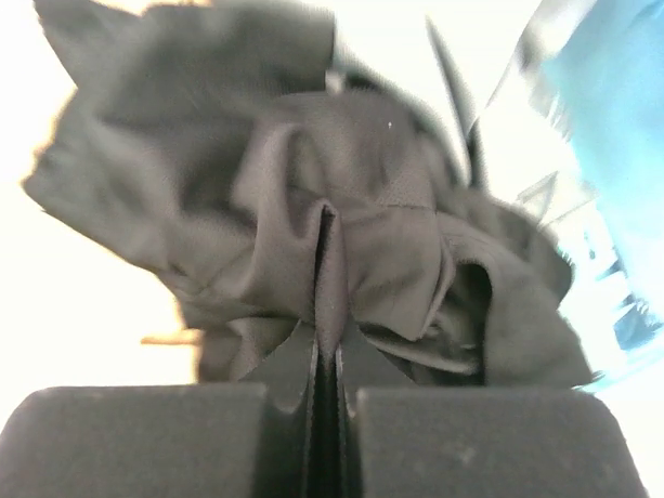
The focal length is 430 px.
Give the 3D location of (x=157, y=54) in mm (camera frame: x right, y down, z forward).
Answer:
(-58, -65, 143)

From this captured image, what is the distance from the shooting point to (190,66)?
147 millimetres

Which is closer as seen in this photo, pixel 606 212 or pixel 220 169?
pixel 220 169

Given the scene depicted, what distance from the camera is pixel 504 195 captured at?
21.7cm

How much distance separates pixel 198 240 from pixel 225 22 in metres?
0.077

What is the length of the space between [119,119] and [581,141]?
0.901ft

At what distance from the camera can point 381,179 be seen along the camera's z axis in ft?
0.485

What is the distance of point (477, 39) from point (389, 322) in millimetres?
119

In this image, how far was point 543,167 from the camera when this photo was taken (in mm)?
233

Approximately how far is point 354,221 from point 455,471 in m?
0.114

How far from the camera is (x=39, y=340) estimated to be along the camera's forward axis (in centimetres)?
17.1

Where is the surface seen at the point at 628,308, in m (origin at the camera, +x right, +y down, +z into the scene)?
(0.217, 0.043, 0.307)

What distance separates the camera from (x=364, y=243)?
0.140 metres

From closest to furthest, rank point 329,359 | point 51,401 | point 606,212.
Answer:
point 51,401
point 329,359
point 606,212

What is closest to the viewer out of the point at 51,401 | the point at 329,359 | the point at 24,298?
the point at 51,401

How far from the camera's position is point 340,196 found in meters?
0.142

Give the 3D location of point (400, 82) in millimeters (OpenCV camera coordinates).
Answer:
(27, -65, 167)

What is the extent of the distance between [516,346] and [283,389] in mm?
109

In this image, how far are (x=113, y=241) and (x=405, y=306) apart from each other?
10.6 centimetres

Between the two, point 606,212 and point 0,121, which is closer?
point 0,121

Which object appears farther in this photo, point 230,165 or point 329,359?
point 230,165

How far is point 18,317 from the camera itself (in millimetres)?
170

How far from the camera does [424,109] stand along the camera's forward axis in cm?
17.2
